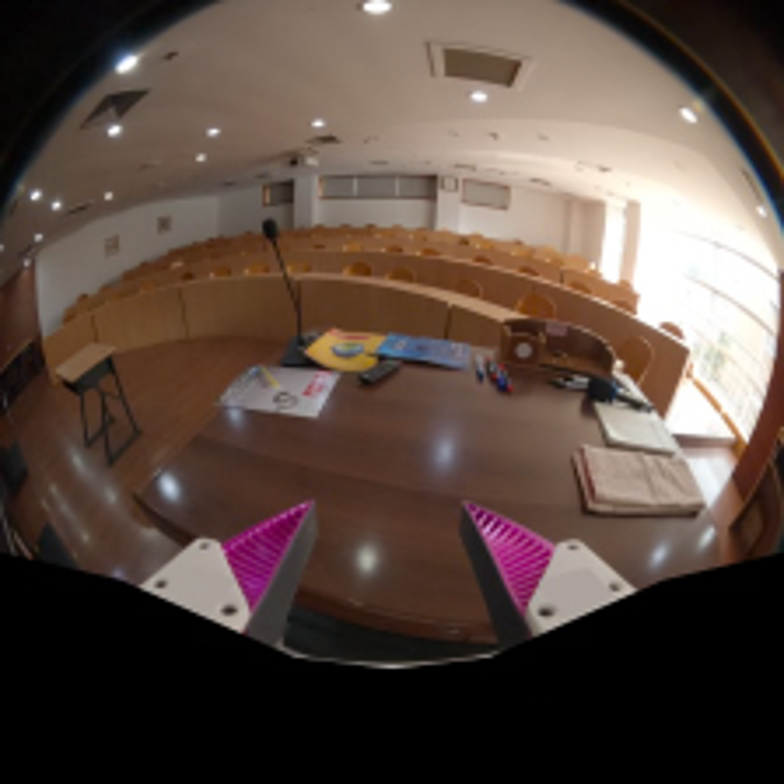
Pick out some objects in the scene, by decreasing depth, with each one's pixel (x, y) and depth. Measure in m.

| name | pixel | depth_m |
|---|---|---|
| wooden chair | [404, 274] | 3.263 |
| wooden chair | [474, 288] | 2.784 |
| wooden chair | [537, 306] | 2.590 |
| wooden chair | [635, 351] | 1.810 |
| blue book | [397, 348] | 0.959 |
| wooden desk organizer | [551, 344] | 0.937 |
| yellow book | [337, 351] | 0.922 |
| black gooseneck microphone | [295, 355] | 0.863 |
| black remote control | [383, 369] | 0.814 |
| white notebook | [624, 428] | 0.616 |

